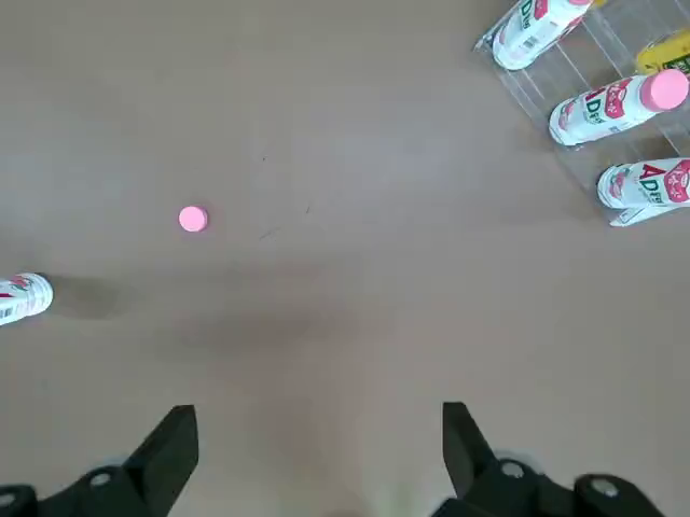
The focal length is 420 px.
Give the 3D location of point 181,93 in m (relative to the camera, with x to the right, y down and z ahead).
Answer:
(-0.245, -0.249, 0.616)

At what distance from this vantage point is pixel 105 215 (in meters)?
0.643

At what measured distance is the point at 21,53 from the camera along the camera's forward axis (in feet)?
2.003

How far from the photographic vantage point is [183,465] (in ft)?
0.421

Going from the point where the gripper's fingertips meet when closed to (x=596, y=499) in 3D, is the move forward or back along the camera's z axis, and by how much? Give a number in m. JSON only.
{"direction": "back", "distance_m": 0.069}

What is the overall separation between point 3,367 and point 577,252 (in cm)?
93.9

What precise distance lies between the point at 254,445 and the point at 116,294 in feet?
1.095

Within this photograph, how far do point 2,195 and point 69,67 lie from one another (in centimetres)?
22.3

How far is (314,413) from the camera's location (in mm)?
686

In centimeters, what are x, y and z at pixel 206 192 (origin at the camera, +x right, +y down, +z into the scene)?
(-21.4, -10.4, 63.7)

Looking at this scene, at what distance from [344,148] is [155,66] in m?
0.303

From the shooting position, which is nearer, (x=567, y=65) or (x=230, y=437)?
(x=567, y=65)

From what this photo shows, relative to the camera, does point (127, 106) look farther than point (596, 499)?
Yes

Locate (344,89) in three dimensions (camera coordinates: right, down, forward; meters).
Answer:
(-0.003, -0.252, 0.614)

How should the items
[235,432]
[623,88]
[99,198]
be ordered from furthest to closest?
[235,432], [99,198], [623,88]

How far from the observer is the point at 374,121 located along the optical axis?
620mm

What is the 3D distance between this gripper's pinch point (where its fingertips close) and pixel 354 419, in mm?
571

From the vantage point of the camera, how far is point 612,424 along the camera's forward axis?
68.3cm

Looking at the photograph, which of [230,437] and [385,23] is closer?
[385,23]

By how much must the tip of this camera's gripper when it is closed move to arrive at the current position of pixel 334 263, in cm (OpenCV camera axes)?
(-1.0, -5.0, 49.5)

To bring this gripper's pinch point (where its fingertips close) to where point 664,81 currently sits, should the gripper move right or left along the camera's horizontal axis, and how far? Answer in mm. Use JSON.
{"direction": "right", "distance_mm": 336}

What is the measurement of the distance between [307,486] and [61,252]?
21.76 inches

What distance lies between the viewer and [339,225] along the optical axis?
25.28 inches

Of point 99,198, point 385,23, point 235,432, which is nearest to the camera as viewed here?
point 385,23

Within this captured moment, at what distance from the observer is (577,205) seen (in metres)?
0.634

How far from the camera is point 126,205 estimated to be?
0.640 m

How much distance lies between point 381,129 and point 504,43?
0.198 m
